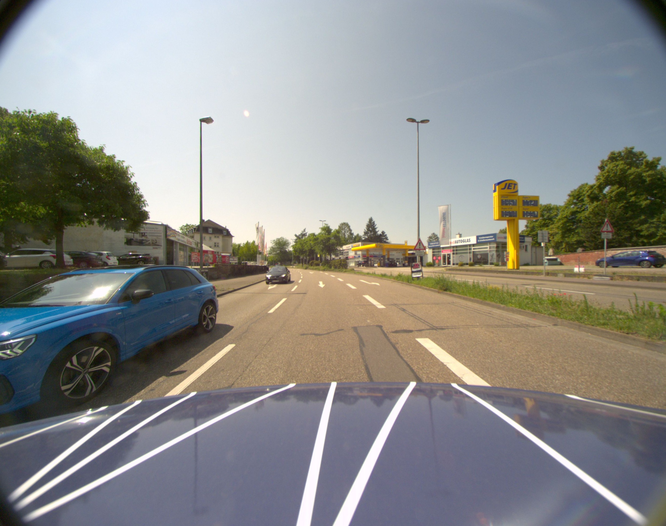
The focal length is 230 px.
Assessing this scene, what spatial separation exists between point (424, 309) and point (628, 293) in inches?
378

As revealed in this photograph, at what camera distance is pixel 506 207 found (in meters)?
20.5

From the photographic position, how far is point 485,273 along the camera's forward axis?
2232 centimetres

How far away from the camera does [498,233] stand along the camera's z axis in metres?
32.6

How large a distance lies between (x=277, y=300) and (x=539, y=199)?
24.3 metres

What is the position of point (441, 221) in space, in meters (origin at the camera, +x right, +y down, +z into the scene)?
(13.06, -5.37, 28.61)

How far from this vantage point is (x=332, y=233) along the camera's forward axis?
40759 millimetres

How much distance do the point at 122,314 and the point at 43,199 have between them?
13951 mm

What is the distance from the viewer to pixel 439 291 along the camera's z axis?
1079cm

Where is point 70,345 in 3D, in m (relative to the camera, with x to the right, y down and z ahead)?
(-2.93, 0.88, 2.59)

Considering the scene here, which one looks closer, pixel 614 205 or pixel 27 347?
pixel 27 347

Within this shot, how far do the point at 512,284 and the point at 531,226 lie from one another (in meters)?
69.9

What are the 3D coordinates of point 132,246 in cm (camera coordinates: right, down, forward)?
(-2578, -245, 2988)

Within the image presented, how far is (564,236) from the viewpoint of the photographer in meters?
51.9

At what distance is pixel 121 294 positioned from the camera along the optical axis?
3.47 meters

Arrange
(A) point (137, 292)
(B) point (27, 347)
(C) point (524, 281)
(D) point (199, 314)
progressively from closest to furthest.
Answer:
1. (B) point (27, 347)
2. (A) point (137, 292)
3. (D) point (199, 314)
4. (C) point (524, 281)

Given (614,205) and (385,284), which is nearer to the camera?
(385,284)

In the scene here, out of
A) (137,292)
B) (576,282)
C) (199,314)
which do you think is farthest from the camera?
(576,282)

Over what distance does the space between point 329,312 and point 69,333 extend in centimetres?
596

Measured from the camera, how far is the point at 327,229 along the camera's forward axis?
42.3 metres

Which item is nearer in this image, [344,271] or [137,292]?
[137,292]

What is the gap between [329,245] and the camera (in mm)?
40989

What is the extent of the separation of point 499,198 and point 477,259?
17.3 meters
